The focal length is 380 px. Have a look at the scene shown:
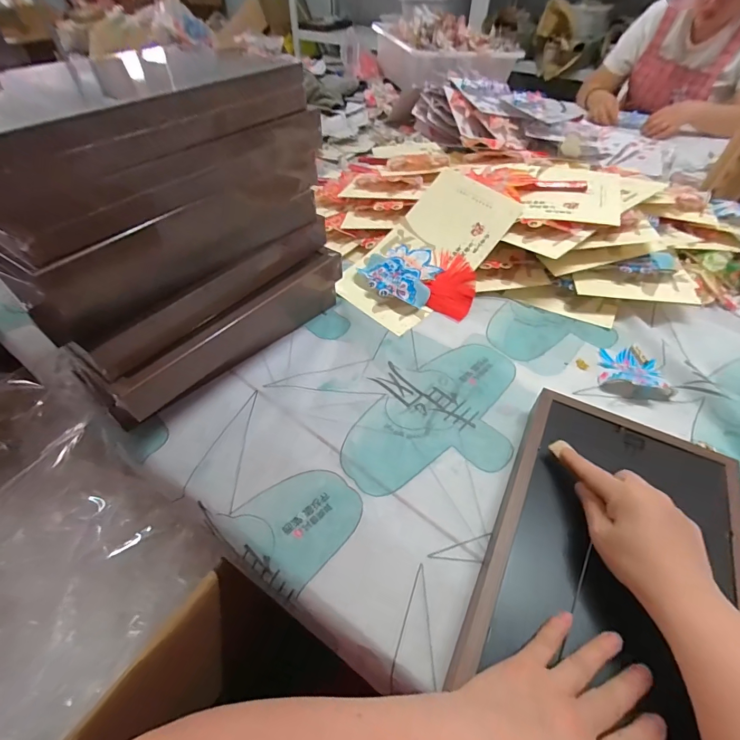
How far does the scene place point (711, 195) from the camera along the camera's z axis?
0.78 m

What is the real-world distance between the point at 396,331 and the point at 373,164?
1.822ft

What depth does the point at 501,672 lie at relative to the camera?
0.864 feet

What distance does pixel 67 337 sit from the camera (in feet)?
1.23

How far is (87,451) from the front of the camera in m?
0.45

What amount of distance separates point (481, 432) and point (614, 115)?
4.770 ft

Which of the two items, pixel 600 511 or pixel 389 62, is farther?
pixel 389 62

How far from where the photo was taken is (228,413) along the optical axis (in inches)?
18.85

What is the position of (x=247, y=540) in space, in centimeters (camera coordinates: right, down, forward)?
(-12.4, 17.3, 38.5)

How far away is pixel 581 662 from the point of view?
0.895ft

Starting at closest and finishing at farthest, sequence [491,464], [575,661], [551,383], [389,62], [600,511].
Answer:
[575,661] → [600,511] → [491,464] → [551,383] → [389,62]

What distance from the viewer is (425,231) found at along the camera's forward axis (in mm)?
692

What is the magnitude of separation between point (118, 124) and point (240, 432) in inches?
12.61

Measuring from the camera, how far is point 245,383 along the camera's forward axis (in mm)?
514

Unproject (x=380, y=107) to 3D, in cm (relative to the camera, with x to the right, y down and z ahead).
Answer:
(3.5, -88.8, 128.2)

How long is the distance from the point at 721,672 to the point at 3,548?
2.285ft

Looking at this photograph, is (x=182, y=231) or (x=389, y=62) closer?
(x=182, y=231)

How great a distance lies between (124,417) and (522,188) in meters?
0.71

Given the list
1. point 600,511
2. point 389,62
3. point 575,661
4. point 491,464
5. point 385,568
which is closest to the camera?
point 575,661

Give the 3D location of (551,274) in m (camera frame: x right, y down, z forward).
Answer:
(0.307, -0.162, 0.639)

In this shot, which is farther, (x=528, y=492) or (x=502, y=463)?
(x=502, y=463)

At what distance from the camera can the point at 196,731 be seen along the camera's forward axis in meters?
0.25

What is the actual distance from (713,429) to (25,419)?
3.178 feet
